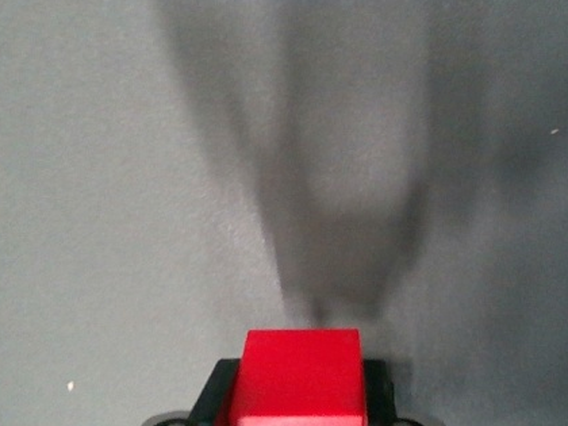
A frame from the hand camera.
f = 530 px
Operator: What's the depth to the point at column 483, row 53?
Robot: Roughly 14.0 cm from the viewpoint.
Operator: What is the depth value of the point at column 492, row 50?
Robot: That's 13.9 cm.
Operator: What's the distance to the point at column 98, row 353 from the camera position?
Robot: Around 21.6 cm.
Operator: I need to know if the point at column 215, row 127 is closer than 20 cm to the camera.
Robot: yes
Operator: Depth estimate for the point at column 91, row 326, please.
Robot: About 20.9 cm from the camera.
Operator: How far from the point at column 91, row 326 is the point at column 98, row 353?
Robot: Looks like 1.5 cm.
